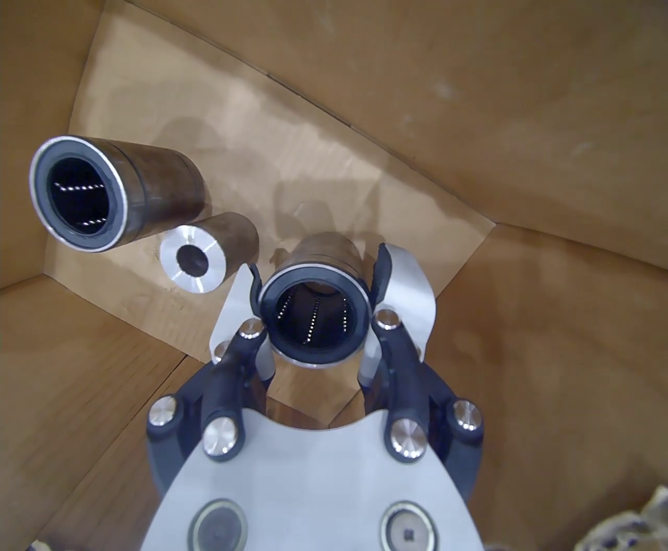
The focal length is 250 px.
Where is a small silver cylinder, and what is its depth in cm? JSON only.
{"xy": [197, 259], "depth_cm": 13.5}
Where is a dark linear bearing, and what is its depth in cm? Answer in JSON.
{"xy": [316, 312], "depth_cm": 13.1}
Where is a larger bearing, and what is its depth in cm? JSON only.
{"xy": [79, 192], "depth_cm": 12.1}
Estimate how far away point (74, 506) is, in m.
0.103
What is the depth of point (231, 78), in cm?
14.5
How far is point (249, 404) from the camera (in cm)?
7.3
